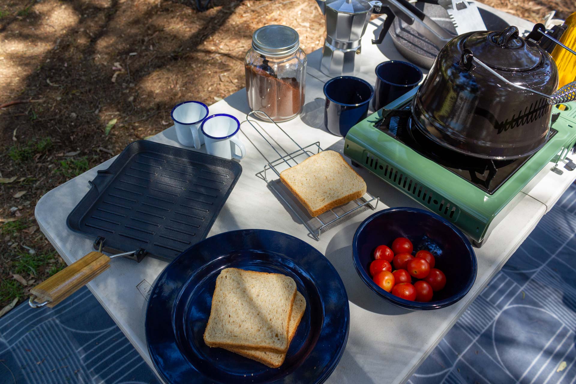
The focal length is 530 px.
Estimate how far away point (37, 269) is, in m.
1.18
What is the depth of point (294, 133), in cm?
86.8
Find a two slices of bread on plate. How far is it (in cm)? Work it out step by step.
Pixel: (254, 315)
Endpoints: (212, 302), (297, 326)
Span in pixels = √((297 − 212)² + (326 − 302)²) = 88 px
Physical span ≈ 10.3 cm
Depth = focal length × physical span ÷ span in pixels = 530 × 10.3 ÷ 88 = 62.0 cm
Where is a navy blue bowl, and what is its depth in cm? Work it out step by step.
Pixel: (421, 238)
Endpoints: (359, 227), (475, 275)
Span in pixels = √((475 − 359)² + (275 − 227)²) = 126 px
Physical span ≈ 15.9 cm
Depth = focal length × physical span ÷ span in pixels = 530 × 15.9 ÷ 126 = 66.9 cm
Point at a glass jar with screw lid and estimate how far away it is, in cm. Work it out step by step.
Pixel: (275, 73)
Endpoints: (274, 25), (276, 120)
Span in pixels = √((276 − 274)² + (120 − 25)²) = 95 px
Physical span ≈ 14.9 cm
Depth = focal length × physical span ÷ span in pixels = 530 × 14.9 ÷ 95 = 83.1 cm
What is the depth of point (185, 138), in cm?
82.0
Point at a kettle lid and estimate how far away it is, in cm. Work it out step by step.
Pixel: (504, 50)
Endpoints: (464, 40), (541, 58)
Span in pixels = √((541 − 464)² + (58 − 40)²) = 79 px
Physical span ≈ 9.3 cm
Depth = focal length × physical span ÷ span in pixels = 530 × 9.3 ÷ 79 = 62.4 cm
